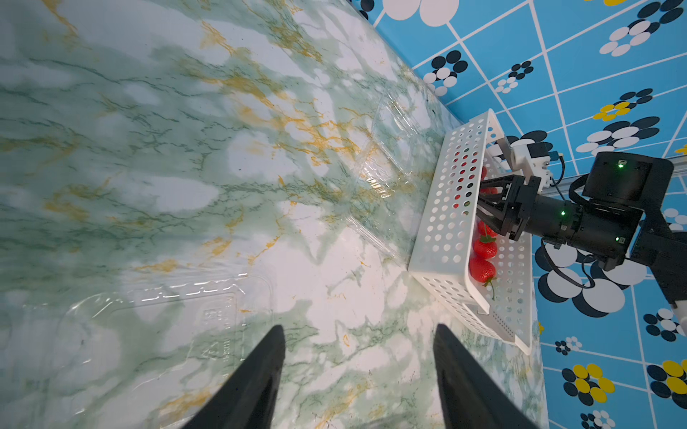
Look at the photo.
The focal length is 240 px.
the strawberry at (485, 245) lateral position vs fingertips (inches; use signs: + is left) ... -9.2
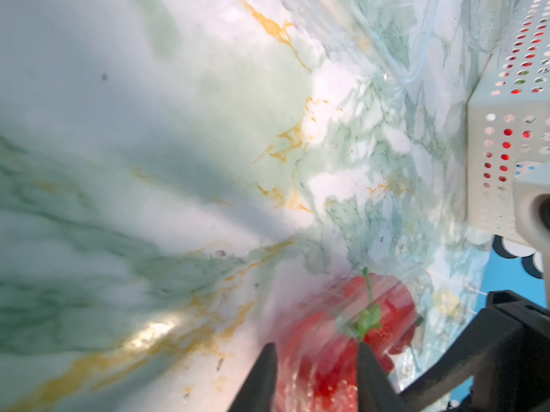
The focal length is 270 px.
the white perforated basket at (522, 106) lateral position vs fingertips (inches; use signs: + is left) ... -7.3
